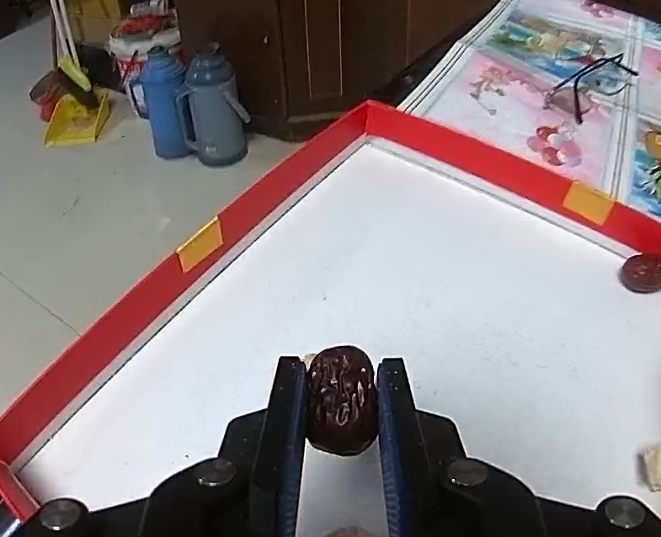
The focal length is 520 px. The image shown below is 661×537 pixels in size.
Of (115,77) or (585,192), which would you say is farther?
(115,77)

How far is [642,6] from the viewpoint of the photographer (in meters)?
0.94

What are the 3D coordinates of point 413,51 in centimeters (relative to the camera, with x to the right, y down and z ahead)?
(23.5, -61.6, 137.7)

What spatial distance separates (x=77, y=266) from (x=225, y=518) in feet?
4.69

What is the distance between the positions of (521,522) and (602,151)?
0.33 m

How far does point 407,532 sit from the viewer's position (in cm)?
6.8

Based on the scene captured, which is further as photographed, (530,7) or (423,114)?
(530,7)

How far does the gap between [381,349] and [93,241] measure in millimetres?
1386

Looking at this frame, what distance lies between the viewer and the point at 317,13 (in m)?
1.34

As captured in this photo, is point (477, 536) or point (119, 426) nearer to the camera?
point (477, 536)

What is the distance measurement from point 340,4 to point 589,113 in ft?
3.87

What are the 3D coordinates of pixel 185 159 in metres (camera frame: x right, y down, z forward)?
(-0.476, -0.353, 1.631)

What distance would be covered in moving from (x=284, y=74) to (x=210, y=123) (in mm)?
263

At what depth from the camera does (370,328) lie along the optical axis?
213 millimetres

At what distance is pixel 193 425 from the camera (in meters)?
0.18

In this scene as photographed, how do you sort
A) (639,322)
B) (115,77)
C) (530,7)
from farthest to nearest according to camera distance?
(115,77) > (530,7) > (639,322)

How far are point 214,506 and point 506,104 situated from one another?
35.2 cm

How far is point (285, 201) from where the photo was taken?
25.5 cm

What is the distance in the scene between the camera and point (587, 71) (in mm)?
398

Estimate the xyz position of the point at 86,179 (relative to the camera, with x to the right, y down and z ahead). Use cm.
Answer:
(-81.9, -28.8, 158.6)

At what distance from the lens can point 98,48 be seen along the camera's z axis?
1.75 metres

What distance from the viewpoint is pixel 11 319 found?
1.20 metres

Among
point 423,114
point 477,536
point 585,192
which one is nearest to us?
point 477,536
